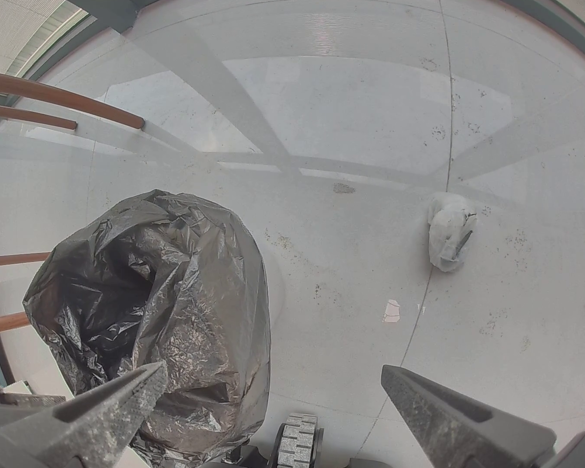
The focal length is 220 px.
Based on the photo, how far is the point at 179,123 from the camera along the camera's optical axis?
0.375 metres

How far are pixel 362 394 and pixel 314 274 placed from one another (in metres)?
0.239

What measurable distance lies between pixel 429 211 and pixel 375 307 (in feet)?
0.539

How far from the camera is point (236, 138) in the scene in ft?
1.169

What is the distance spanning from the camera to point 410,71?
0.294 meters

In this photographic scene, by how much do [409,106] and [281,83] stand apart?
20.2 centimetres

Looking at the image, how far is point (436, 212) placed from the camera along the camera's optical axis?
0.286 meters

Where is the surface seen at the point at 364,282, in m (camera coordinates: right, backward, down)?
(0.111, -0.329, 0.072)

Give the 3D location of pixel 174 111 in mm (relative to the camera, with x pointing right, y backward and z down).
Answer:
(-223, -376, -243)

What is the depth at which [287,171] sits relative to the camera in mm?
344

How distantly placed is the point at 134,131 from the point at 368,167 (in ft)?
1.522

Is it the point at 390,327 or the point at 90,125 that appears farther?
the point at 90,125

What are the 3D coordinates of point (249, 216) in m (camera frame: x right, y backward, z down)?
(-0.069, -0.358, -0.028)

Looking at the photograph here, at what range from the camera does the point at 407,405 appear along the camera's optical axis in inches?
2.62

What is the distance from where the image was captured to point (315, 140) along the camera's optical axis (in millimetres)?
333

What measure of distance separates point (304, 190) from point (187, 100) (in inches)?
11.23

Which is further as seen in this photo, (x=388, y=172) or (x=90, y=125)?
(x=90, y=125)

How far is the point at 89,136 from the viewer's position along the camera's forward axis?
422 mm

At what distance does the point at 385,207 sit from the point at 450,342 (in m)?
0.247

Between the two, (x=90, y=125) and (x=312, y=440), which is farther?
(x=90, y=125)

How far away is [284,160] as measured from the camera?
34.3 centimetres
